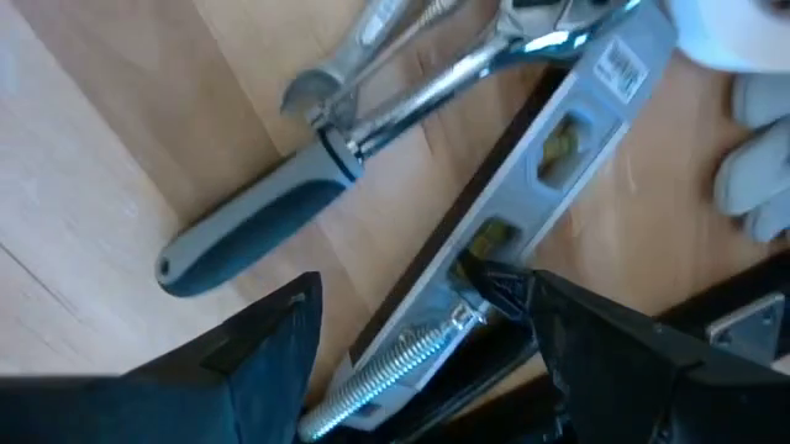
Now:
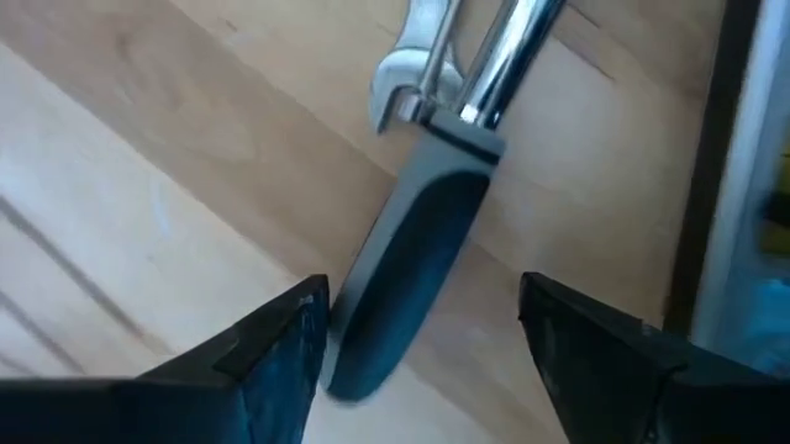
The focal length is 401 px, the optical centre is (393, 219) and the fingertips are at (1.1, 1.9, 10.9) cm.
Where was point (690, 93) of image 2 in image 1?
[459, 180]
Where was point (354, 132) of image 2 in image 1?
[261, 103]
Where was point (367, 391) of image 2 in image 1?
[192, 292]
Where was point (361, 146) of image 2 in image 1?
[261, 114]
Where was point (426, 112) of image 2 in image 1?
[324, 125]
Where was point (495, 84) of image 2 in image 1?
[375, 134]
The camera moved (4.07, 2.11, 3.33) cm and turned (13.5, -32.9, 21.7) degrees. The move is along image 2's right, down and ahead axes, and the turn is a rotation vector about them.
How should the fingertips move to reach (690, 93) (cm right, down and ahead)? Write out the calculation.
Same point in image 1: (459, 180)
Lens distortion: small
Corrected for the turn = (459, 180) rotated by (-13.5, 32.9, -21.7) degrees = (742, 196)
Parallax in y = 196 - 93 = 103 px
Pixels from centre = 196 - 219 = -23 px
Depth = (focal length × move down - pixels from centre × move ahead) / parallax = (401 × 2.11 - (-23) × 3.33) / 103 = (846.11 - (-76.59)) / 103 = 922.7 / 103 = 9.0 cm
Right of the camera = (x - centre x) × depth / focal length = (690 - 393) × 9.0 / 401 = 6.7 cm
Down from the camera = (y - centre y) × depth / focal length = (93 - 219) × 9.0 / 401 = -2.8 cm
From the fingertips = (right, down, depth) - fingertips = (6.7, -2.8, 9.0) - (1.1, 1.9, 10.9) = (5.6, -4.7, -1.9) cm
Between the fingers? no
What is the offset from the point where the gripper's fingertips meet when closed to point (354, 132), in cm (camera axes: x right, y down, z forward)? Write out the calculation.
Same point in image 1: (261, 103)
Lens distortion: small
Corrected for the turn = (261, 103) rotated by (-13.5, 32.9, -21.7) degrees = (480, 213)
Parallax in x = 480 - 354 = 126 px
Pixels from centre = 480 - 393 = 87 px
Depth = (focal length × move right - pixels from centre × move ahead) / parallax = (401 × 4.07 - 87 × 3.33) / 126 = (1632.07 - 289.71) / 126 = 1342.36 / 126 = 10.7 cm
Right of the camera = (x - centre x) × depth / focal length = (354 - 393) × 10.7 / 401 = -1.0 cm
Down from the camera = (y - centre y) × depth / focal length = (132 - 219) × 10.7 / 401 = -2.3 cm
From the fingertips = (right, down, depth) - fingertips = (-1.0, -2.3, 10.7) - (1.1, 1.9, 10.9) = (-2.1, -4.2, -0.2) cm
Between the fingers? no
